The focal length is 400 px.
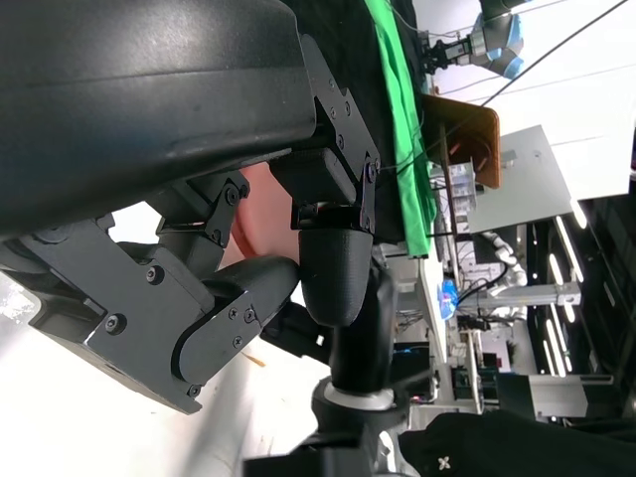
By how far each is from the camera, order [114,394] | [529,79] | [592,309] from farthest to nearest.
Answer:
[592,309] → [529,79] → [114,394]

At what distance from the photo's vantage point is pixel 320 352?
283 millimetres

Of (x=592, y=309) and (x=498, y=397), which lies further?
(x=592, y=309)

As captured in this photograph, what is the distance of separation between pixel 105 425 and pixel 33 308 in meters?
0.082

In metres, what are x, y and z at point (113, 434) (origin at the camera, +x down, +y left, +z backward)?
(0.117, 0.125, -0.233)

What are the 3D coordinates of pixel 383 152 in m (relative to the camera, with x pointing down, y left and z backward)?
(-0.231, -0.160, -1.059)

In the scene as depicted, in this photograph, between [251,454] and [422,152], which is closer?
[251,454]

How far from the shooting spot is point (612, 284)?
4.096 metres

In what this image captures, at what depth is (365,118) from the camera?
3.356 ft

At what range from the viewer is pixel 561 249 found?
180.47 inches

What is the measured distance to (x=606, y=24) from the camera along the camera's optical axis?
192.5 cm

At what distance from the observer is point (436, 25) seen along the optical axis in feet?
5.667

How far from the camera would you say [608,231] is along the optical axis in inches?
163.05

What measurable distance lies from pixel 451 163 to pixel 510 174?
0.568 m

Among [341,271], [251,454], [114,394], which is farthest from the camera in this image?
[251,454]

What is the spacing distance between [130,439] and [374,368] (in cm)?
16.0

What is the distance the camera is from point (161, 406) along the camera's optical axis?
26.9 cm

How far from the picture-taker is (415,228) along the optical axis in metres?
1.164

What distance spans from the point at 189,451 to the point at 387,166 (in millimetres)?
893

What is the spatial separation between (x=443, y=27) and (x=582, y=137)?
1.216m

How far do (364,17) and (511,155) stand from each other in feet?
3.755

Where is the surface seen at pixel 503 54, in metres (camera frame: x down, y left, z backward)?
(-0.643, -0.626, -1.360)

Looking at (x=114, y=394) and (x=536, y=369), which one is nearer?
(x=114, y=394)
